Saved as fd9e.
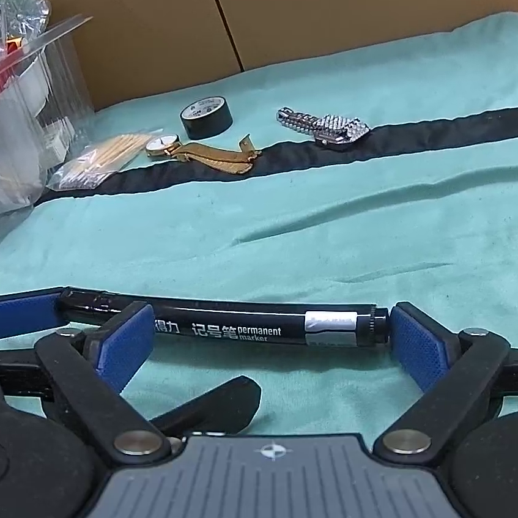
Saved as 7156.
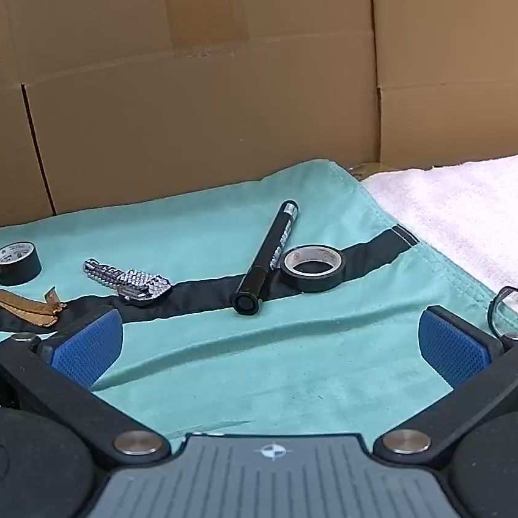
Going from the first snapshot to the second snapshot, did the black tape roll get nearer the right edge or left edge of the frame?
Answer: right edge
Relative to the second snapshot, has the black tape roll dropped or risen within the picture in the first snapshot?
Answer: risen
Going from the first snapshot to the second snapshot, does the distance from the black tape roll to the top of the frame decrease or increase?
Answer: increase
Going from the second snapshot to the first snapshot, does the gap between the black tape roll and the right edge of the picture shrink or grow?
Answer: grow
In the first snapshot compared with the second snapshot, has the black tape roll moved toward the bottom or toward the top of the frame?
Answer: toward the top
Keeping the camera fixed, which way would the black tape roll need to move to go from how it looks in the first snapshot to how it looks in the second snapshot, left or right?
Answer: right
